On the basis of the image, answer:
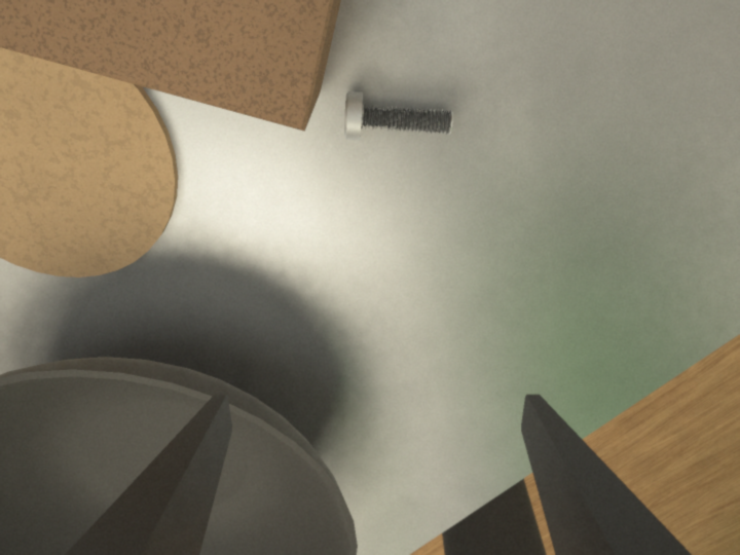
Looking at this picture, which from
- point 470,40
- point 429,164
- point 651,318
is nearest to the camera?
point 470,40

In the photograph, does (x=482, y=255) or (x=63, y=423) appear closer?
(x=482, y=255)

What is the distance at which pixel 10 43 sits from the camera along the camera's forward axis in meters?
0.127

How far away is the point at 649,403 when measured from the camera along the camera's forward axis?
1156 mm

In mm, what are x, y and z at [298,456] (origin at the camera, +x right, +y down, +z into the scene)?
(-32, 80, 243)

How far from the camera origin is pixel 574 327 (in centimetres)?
22.9

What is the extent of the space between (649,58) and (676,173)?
0.143 feet

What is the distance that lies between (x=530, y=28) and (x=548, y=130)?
3.4cm

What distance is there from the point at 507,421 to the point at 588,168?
0.125m

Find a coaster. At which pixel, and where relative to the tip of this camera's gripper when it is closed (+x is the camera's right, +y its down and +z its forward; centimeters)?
(79, 169), offset (-10.3, -7.0, 5.9)

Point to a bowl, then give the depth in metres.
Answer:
(123, 429), 0.253 metres

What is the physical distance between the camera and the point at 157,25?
125mm

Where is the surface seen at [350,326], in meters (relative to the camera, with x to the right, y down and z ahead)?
(-0.008, 0.021, 0.228)

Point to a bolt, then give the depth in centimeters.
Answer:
(394, 118), 17.5 centimeters

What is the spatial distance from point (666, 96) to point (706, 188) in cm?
4.0

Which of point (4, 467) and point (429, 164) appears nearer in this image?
point (429, 164)

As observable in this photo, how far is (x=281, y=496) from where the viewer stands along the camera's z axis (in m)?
0.268

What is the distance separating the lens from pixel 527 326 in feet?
0.749

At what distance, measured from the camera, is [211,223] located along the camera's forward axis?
20.5cm

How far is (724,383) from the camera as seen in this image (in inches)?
44.43
